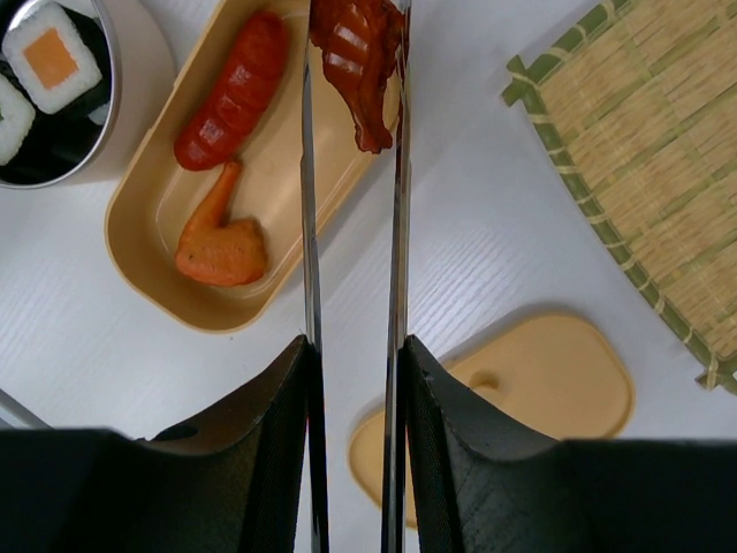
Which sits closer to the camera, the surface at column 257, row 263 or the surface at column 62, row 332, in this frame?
The surface at column 257, row 263.
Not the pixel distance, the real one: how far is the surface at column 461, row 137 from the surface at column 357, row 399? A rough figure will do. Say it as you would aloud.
Eighteen centimetres.
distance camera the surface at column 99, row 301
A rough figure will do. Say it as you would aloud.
Thirty centimetres.
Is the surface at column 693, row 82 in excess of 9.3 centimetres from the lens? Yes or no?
Yes.
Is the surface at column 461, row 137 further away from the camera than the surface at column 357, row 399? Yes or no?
No.
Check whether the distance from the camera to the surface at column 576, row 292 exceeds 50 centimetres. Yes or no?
No.
